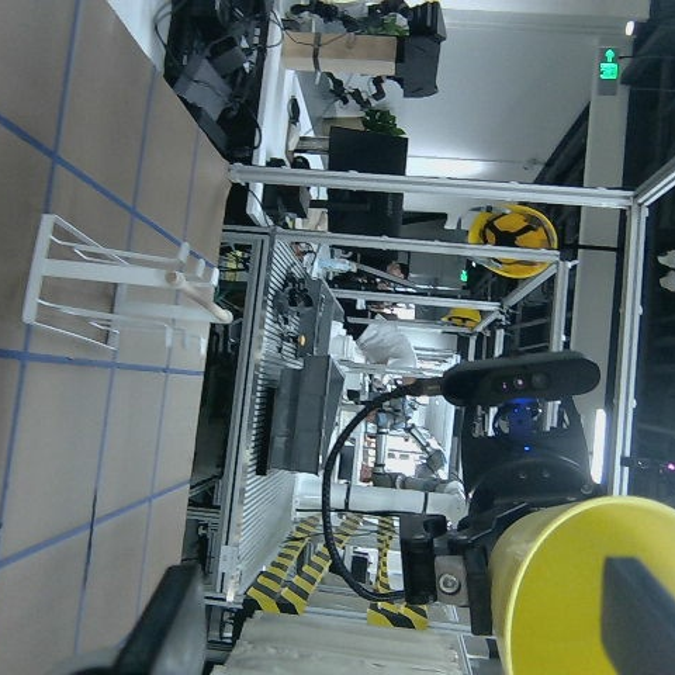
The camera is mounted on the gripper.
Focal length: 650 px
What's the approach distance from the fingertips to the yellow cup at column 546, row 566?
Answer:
Approximately 10.8cm.
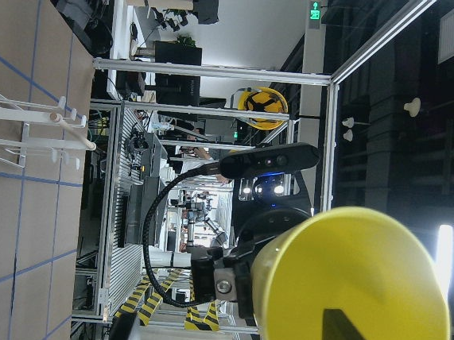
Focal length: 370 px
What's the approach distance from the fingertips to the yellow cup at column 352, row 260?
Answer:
Approximately 5.1cm.
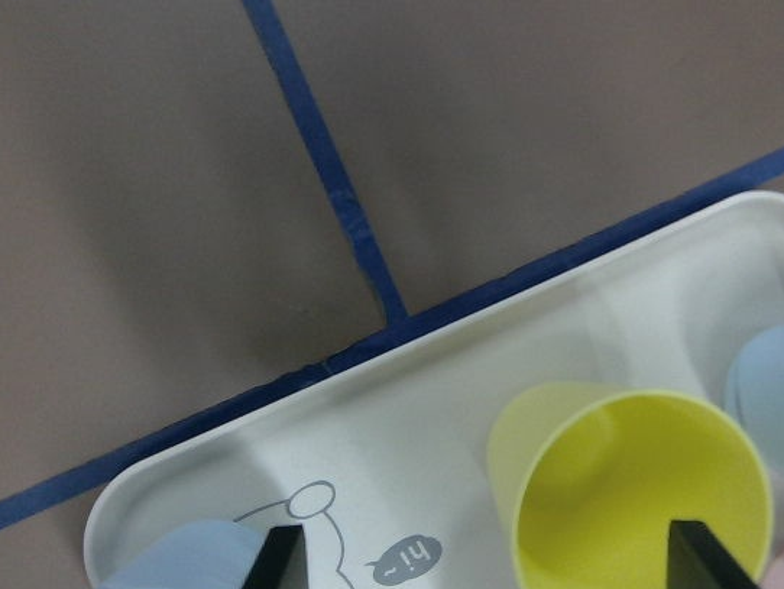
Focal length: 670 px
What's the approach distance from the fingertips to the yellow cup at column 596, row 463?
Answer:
Approximately 10.8cm.
